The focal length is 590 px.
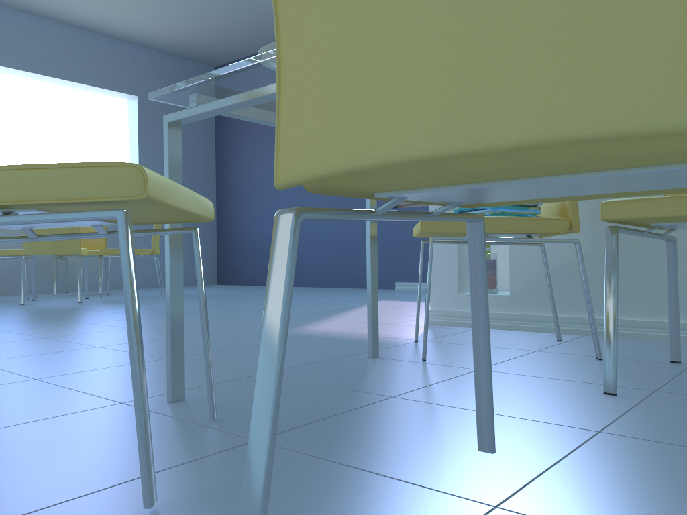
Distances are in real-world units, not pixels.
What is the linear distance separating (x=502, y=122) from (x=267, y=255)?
19.7 ft

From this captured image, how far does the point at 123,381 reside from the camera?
4.46 ft

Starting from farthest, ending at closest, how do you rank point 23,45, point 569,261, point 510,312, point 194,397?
point 23,45 → point 510,312 → point 569,261 → point 194,397

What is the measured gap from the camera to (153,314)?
3.07 m

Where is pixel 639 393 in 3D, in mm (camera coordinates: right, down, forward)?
(579, 266, 1166)

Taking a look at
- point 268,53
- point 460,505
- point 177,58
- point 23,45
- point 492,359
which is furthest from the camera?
point 177,58

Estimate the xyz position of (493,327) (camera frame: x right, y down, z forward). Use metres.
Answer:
(0.56, 0.26, 2.23)

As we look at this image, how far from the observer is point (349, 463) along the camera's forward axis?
79 centimetres

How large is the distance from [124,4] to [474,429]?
5.29m

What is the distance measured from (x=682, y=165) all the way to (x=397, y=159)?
0.61 feet

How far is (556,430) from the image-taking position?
927mm

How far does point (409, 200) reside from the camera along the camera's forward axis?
65 cm

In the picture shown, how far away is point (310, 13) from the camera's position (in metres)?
0.45

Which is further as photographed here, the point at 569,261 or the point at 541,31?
the point at 569,261

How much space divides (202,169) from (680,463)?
639cm

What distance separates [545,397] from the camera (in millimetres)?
1139

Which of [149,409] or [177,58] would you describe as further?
[177,58]

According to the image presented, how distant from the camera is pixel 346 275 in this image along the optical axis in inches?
220

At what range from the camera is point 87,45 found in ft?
18.7

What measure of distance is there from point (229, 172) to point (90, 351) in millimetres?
5027

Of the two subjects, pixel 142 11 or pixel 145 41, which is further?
pixel 145 41

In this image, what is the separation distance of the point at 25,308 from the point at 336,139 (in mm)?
3795

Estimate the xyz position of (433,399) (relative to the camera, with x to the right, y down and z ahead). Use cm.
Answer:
(17, 27, 114)
